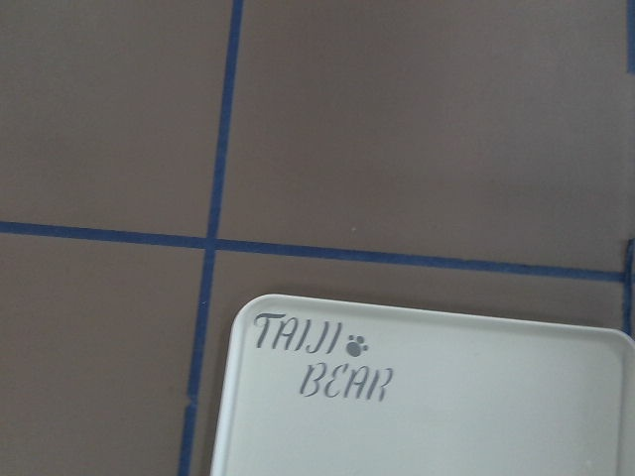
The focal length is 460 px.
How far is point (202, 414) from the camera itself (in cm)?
40.1

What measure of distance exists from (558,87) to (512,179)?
0.356ft

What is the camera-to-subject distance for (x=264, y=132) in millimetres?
430

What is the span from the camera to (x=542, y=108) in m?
0.457

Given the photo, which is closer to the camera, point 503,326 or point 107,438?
point 107,438

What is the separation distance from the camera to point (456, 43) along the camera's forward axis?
45.6cm

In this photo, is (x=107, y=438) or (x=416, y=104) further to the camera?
(x=416, y=104)

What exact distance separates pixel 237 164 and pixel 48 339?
0.224 meters

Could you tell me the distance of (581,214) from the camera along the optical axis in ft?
1.476

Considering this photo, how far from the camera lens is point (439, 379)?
1.379ft

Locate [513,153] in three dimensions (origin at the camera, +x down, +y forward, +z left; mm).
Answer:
(-85, 450, -190)

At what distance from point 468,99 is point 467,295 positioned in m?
0.190

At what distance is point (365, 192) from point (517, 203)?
14.8 cm

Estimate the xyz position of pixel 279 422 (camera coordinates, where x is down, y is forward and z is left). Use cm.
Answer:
(15.9, 40.3, 3.4)

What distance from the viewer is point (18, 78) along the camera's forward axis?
16.35 inches

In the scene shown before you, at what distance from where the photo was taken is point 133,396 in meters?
0.397

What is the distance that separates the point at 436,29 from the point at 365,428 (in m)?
0.386

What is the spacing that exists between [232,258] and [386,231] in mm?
144

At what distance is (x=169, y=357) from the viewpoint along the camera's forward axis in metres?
0.403

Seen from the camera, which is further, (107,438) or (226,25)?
(226,25)

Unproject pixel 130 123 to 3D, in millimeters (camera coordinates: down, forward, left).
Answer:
(-107, 420, 171)
